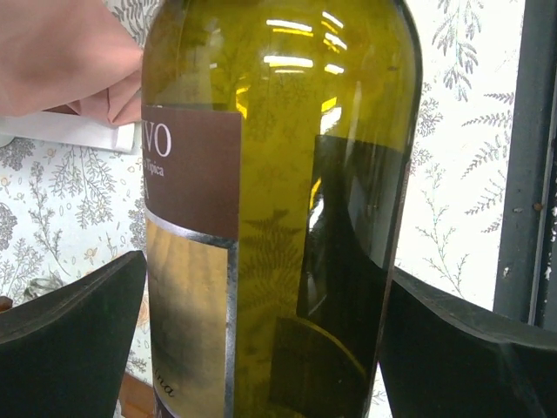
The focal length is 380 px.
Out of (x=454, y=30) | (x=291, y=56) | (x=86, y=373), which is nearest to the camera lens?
(x=291, y=56)

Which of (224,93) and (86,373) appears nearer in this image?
(224,93)

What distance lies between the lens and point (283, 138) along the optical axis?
74mm

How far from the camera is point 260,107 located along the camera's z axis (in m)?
0.072

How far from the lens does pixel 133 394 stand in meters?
0.366

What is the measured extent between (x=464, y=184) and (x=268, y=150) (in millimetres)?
288

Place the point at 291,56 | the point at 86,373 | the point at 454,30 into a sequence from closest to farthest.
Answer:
the point at 291,56, the point at 86,373, the point at 454,30

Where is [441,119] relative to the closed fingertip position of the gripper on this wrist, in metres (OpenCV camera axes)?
(0.145, -0.094, 0.168)

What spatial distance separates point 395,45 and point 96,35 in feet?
1.057

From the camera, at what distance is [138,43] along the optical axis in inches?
14.38

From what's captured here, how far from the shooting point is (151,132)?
0.083 m

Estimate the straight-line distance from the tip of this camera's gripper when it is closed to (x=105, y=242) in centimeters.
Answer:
29.4

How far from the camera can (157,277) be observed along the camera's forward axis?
3.75 inches

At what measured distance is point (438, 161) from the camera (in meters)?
0.319

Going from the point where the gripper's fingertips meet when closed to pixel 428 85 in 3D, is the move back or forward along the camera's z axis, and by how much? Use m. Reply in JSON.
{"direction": "forward", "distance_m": 0.168}

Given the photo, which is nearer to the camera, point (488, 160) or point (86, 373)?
point (86, 373)

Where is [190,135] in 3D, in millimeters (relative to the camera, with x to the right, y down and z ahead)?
(-18, -15, 76)

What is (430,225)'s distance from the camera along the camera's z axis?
1.061 feet

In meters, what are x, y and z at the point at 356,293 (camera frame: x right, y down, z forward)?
(0.018, 0.020, 0.088)

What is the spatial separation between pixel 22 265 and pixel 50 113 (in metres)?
0.178

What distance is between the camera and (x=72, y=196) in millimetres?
391

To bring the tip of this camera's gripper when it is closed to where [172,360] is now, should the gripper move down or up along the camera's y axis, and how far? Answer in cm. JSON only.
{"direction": "down", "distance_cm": 2.0}

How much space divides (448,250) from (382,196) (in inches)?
10.58

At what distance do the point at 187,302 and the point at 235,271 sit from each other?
1.6 cm

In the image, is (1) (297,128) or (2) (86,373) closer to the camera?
(1) (297,128)

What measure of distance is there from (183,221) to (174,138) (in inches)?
0.72

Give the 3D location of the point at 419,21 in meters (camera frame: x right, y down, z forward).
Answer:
(0.116, -0.155, 0.315)
